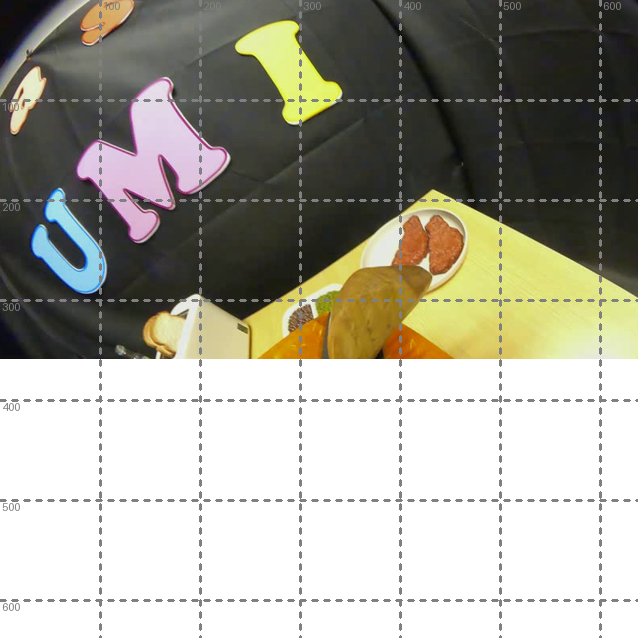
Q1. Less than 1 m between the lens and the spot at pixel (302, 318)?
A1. yes

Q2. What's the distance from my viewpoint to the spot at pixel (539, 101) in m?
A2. 0.449

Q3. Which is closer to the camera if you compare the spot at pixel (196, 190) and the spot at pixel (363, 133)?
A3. spot at pixel (196, 190)

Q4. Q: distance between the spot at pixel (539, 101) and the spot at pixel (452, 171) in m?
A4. 0.412

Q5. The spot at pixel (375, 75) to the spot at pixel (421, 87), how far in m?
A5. 0.162

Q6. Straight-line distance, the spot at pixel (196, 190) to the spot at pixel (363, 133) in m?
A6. 0.459

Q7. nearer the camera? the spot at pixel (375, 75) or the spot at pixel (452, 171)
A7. spot at pixel (375, 75)

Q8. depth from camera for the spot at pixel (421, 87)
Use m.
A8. 0.703

